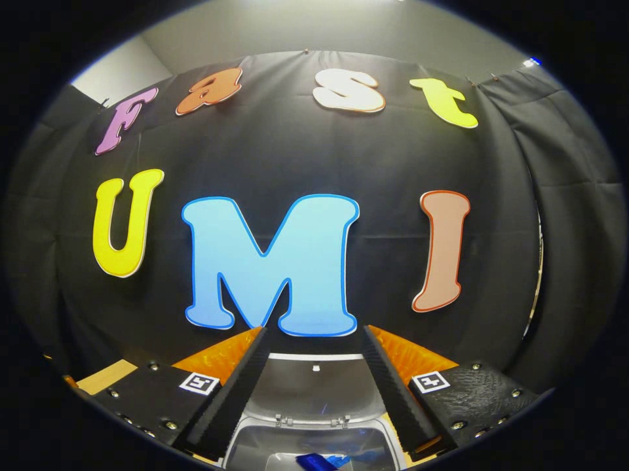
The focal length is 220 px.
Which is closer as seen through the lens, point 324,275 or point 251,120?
point 324,275

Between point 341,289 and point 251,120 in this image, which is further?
point 251,120

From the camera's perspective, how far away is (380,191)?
0.374m

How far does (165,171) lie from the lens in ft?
1.209

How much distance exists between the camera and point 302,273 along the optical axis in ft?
1.134

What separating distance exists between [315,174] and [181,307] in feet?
1.350

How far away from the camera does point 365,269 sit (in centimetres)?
36.0

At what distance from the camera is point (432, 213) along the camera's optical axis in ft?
1.216

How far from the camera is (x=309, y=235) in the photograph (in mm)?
352

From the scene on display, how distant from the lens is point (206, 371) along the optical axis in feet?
0.241

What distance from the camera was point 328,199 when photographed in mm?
362

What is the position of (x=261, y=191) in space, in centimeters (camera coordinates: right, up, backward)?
(-9.8, 9.3, -36.7)

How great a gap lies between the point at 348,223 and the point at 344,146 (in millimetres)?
184

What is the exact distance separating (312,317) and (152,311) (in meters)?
0.377

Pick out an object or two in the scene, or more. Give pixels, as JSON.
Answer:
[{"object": "wooden table", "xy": [99, 377]}, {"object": "lid", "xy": [312, 385]}, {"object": "blue pop can", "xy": [316, 462]}]

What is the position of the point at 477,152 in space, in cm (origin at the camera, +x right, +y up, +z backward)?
(45.0, 26.5, -39.9)

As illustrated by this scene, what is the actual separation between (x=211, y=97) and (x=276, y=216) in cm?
45.9
